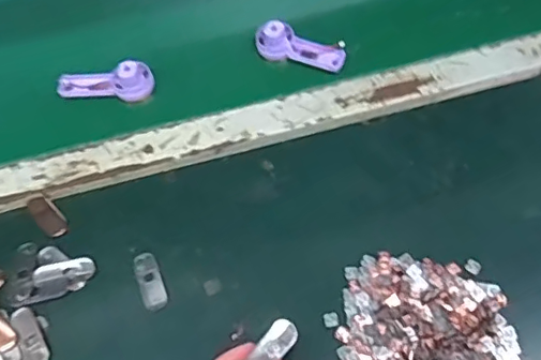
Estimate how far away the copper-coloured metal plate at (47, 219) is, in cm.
53.7
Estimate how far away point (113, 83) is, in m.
0.589
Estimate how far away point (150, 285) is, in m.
0.493
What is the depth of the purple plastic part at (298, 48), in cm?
62.4
